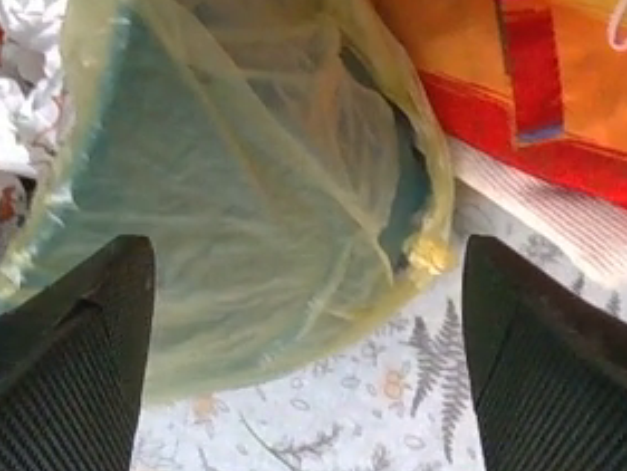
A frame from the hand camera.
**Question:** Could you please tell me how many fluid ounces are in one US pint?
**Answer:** 16 US fluid ounces

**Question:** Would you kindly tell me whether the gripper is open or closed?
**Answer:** The gripper is open.

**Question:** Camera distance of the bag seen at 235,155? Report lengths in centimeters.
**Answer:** 24.3

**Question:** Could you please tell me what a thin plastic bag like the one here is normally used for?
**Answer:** It is normally used for holding or carrying things, or for lining a bin.

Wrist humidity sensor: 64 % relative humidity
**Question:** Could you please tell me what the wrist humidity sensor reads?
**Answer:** It reads 64 % relative humidity.

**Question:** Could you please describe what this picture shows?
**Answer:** A robot's gripper is held over a patterned surface with a translucent yellowish plastic bag or liner, a red and orange fabric item, and some crumpled white material at the left.

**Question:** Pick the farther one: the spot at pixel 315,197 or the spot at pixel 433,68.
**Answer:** spot at pixel 433,68

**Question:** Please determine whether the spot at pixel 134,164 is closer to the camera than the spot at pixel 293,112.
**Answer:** yep

